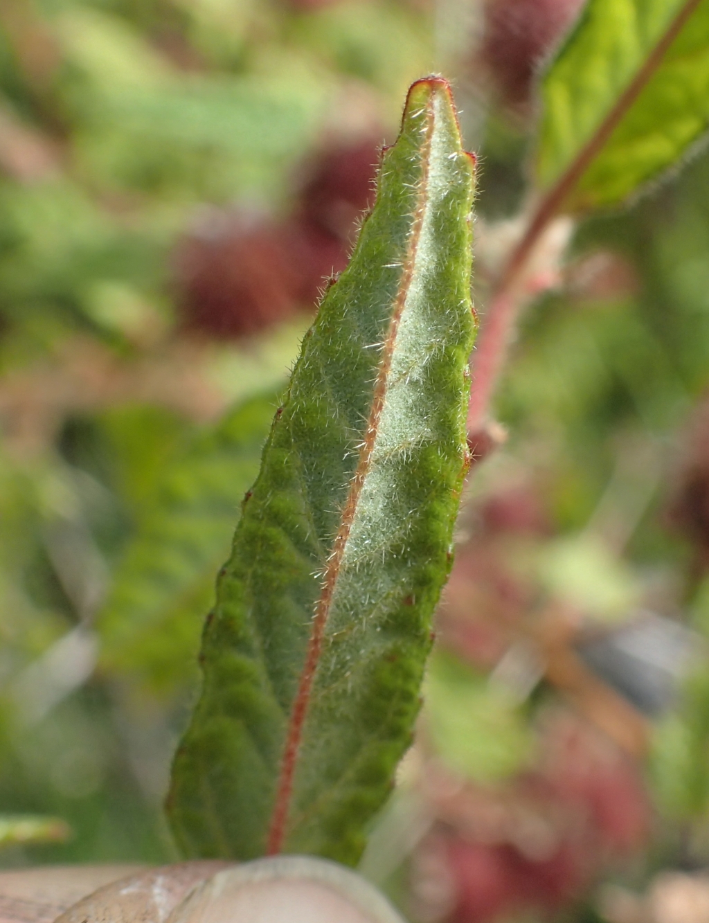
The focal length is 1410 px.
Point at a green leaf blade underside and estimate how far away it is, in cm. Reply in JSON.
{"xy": [345, 532], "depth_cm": 7.3}
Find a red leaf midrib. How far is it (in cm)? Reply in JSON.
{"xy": [345, 521], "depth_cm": 7.3}
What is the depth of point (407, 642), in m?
0.08
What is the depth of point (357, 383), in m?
0.07
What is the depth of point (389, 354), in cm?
7.0
